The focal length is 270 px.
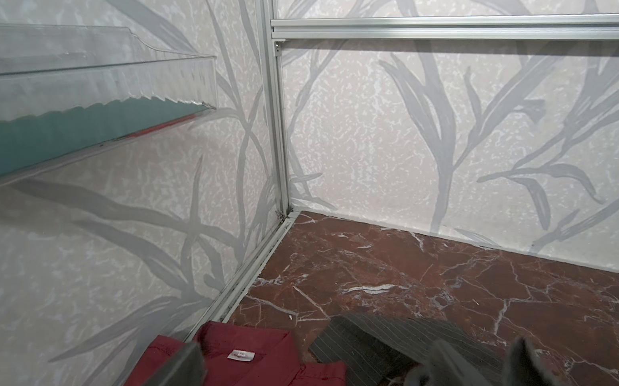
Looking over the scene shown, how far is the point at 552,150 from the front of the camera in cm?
48.8

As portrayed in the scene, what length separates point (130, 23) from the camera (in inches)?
12.91

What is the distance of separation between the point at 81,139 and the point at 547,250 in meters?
0.78

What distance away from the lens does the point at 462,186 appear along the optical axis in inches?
22.58

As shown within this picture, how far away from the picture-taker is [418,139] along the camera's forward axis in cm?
56.5

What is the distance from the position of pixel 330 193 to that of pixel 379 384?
0.43 metres

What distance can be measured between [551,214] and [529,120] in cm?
19.5

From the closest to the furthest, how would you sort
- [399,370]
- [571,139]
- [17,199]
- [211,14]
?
[17,199] < [399,370] < [211,14] < [571,139]

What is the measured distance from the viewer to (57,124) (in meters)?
0.18

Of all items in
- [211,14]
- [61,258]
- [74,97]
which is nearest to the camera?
[74,97]

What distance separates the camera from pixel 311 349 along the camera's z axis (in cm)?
39.7

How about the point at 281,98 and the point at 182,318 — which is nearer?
the point at 182,318

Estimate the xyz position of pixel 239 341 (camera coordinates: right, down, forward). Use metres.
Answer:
(-0.102, 0.203, 0.384)

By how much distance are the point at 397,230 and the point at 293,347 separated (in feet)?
1.20

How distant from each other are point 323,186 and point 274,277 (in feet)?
0.88

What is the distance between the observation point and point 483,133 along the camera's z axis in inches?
20.35

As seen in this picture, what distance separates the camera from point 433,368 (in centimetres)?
8.7

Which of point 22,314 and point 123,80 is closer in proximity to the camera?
point 123,80

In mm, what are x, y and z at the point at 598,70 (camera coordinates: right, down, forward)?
(457, -180, 421)

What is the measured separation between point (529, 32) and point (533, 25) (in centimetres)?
1.2

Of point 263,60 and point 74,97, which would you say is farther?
point 263,60

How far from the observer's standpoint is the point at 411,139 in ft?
1.87

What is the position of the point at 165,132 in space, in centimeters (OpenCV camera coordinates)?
(-20.5, -7.9, 39.2)
